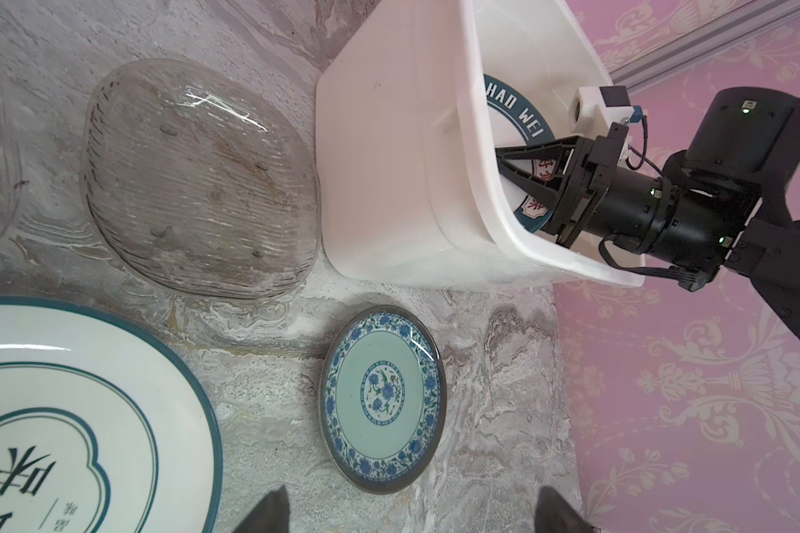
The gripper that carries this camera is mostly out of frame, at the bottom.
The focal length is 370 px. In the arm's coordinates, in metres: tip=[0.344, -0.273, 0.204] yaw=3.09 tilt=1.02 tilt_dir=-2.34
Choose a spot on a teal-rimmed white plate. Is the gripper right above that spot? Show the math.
Teal-rimmed white plate: pixel (35, 459)
Where the gripper would land: (181, 444)
Offset right in the image ≈ -0.060 m
Offset up in the image ≈ -0.001 m
Image right, in the arm's axes = (cos(yaw), sin(yaw)) = (cos(3.09), sin(3.09)) = (-0.999, 0.052)
Image up, in the arm's axes = (-sin(yaw), cos(yaw)) = (-0.052, -0.999)
Move = offset right · image right + offset up · image up = -0.060 · (-0.999, 0.052) + (-0.001) · (-0.052, -0.999) = (0.060, -0.002) m
Target = tip + move = (0.344, -0.273) + (0.060, -0.002) = (0.404, -0.275) m
Length of the move = √(0.060² + (-0.002)²) = 0.060 m
Lined up (within 0.02 m)? 0.060 ≥ 0.02, so no
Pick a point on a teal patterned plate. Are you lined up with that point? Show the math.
Teal patterned plate: pixel (384, 399)
Where the gripper would land: (181, 444)
Offset right in the image ≈ 0.165 m
Offset up in the image ≈ 0.021 m
Image right, in the arm's axes = (cos(yaw), sin(yaw)) = (cos(3.09), sin(3.09)) = (-0.999, 0.052)
Image up, in the arm's axes = (-sin(yaw), cos(yaw)) = (-0.052, -0.999)
Move = offset right · image right + offset up · image up = 0.165 · (-0.999, 0.052) + 0.021 · (-0.052, -0.999) = (-0.166, -0.012) m
Target = tip + move = (0.344, -0.273) + (-0.166, -0.012) = (0.178, -0.285) m
Length of the move = √((-0.166)² + (-0.012)²) = 0.166 m
Lined up (within 0.02 m)? 0.166 ≥ 0.02, so no
